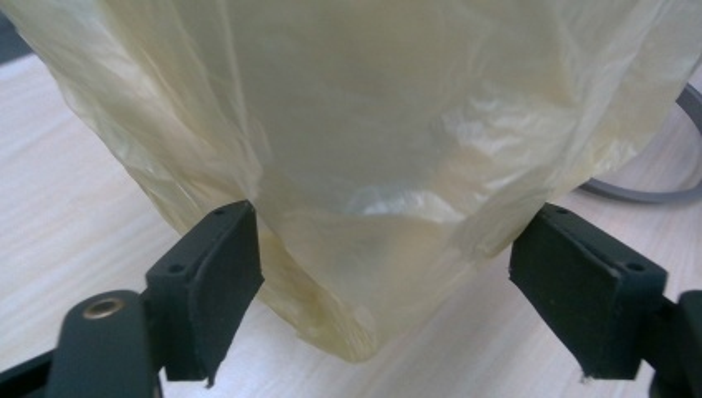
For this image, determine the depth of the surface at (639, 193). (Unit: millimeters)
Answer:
about 290 millimeters
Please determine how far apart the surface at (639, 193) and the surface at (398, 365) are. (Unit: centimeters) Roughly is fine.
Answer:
about 24 centimeters
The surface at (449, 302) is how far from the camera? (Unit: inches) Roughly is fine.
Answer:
about 9 inches
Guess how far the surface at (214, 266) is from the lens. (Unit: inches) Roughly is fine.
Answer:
about 3 inches
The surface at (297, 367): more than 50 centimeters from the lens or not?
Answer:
no
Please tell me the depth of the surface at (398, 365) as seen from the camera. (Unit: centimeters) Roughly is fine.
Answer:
about 22 centimeters
